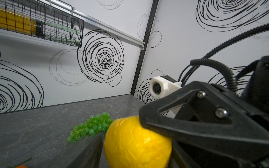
> Give me the range from the camera to the surface at (201,48).
544 mm
> Give me the range from the camera to the surface at (32,140).
301 mm
> Give me the range from the camera to the surface at (150,152).
61 mm
> Give me the range from the camera to the surface at (217,104).
77 mm
> Give me the range from the camera to the surface at (133,139).
64 mm
